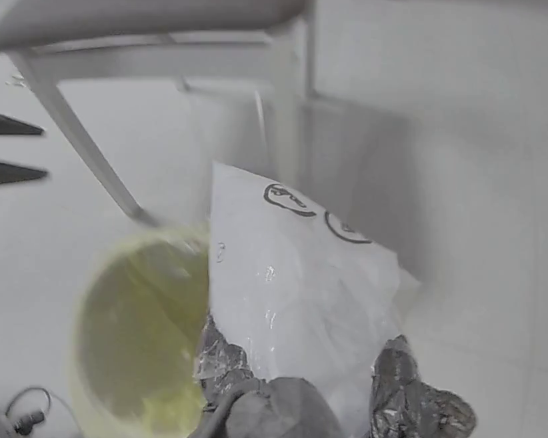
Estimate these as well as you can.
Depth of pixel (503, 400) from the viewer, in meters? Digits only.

0.484

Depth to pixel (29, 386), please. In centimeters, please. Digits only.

53.1

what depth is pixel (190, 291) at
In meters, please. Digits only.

0.422

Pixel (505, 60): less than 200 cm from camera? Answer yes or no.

Yes

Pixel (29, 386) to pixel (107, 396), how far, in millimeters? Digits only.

380

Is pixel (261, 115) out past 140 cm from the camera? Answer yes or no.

No

